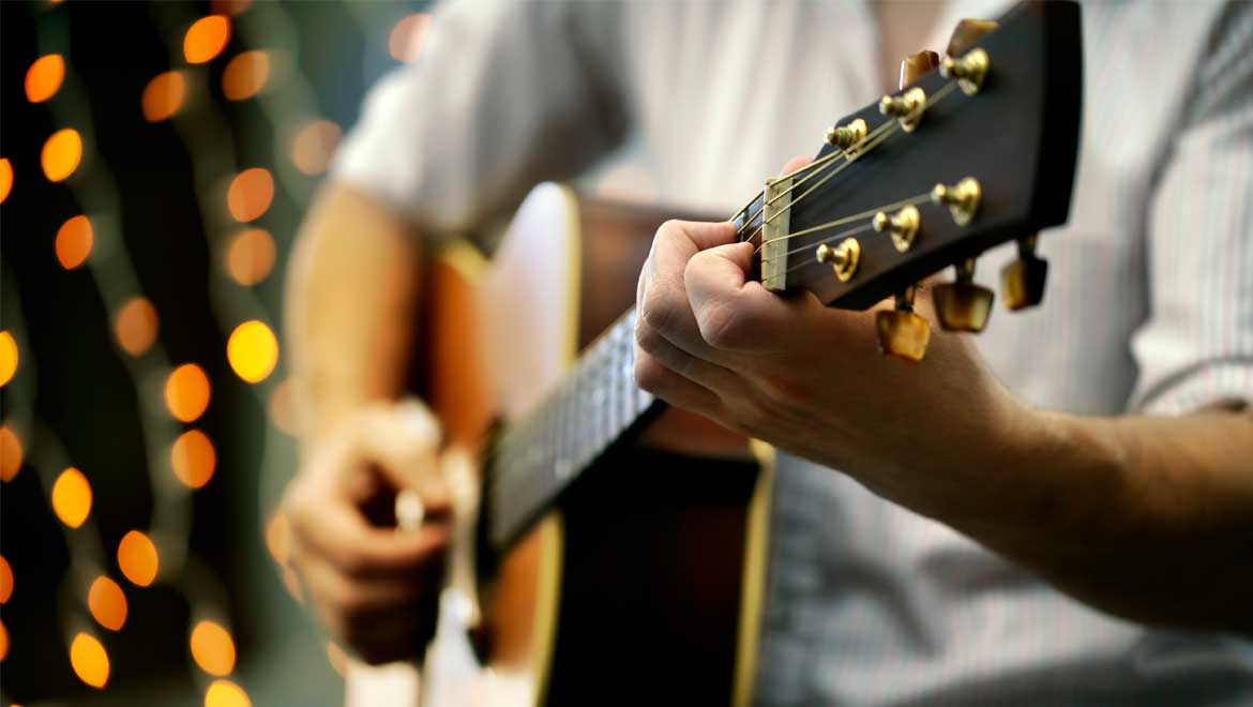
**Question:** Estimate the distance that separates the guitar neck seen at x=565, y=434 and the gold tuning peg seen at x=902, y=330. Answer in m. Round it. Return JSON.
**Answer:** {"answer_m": 0.34}

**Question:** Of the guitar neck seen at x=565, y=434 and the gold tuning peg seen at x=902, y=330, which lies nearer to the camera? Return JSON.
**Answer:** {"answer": "gold tuning peg"}

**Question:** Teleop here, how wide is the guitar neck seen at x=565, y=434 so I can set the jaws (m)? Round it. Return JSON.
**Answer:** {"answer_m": 0.05}

